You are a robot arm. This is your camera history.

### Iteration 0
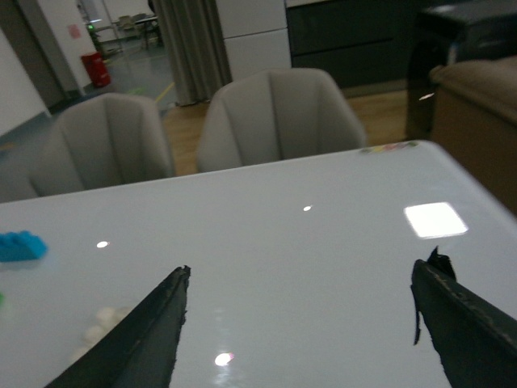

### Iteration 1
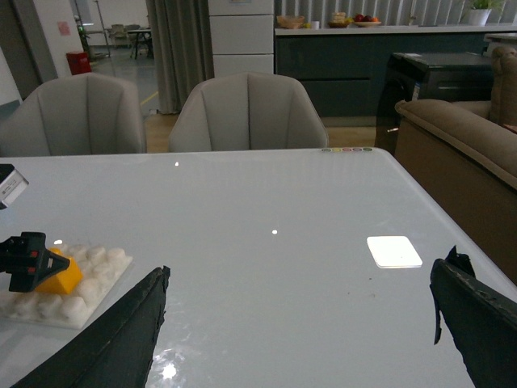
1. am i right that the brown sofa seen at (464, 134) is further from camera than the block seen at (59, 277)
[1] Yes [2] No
1
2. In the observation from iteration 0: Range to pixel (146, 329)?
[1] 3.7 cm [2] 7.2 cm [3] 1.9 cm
2
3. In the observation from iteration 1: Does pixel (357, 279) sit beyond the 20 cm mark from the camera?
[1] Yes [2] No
1
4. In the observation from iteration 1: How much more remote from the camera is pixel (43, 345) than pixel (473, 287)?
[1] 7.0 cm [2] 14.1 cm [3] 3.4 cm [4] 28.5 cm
4
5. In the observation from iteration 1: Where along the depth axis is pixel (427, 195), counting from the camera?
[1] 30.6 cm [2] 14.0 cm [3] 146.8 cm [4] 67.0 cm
4
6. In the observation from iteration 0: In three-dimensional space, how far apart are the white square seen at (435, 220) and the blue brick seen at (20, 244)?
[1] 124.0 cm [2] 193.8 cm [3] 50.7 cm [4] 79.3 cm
4
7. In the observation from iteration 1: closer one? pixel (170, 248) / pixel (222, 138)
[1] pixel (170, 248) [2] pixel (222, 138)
1
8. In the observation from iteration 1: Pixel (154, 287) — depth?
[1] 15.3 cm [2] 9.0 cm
2
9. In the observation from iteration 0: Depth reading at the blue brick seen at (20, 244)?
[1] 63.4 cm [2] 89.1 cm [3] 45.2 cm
1
